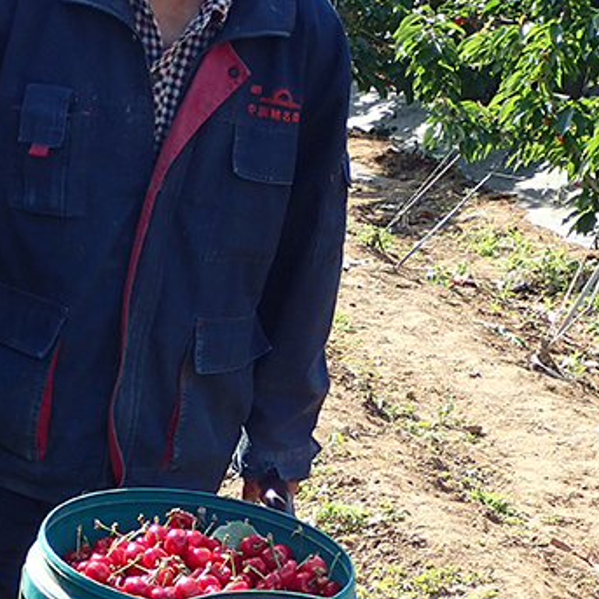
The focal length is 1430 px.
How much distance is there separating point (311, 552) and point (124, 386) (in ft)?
1.80

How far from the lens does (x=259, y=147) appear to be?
8.19 ft

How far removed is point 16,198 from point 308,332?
62 cm

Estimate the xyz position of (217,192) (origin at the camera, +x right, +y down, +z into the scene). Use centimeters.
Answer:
(-14, -18, 248)

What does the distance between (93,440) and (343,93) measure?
78 centimetres

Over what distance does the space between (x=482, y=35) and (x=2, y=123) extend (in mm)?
6991

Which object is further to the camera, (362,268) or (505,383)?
(362,268)

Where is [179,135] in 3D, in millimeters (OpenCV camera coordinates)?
(-204, -278, 2427)

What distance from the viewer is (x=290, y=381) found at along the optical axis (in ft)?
8.98

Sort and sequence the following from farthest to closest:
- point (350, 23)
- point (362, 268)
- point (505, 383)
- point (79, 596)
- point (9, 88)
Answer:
1. point (350, 23)
2. point (362, 268)
3. point (505, 383)
4. point (9, 88)
5. point (79, 596)

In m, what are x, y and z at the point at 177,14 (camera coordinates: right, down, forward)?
(-0.21, -0.50, 2.51)

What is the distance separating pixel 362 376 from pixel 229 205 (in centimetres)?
458

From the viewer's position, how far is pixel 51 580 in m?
1.92

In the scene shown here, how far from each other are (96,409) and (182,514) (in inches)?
18.4

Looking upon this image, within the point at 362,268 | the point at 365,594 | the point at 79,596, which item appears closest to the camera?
the point at 79,596

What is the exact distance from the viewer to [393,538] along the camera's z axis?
5.06 meters

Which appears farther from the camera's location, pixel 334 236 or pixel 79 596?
pixel 334 236

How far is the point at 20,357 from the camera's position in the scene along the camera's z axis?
246 centimetres

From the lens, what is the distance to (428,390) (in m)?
7.02

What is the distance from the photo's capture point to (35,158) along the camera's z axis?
2.41 meters

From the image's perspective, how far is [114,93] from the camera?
7.97ft

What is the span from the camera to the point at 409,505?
5.29m
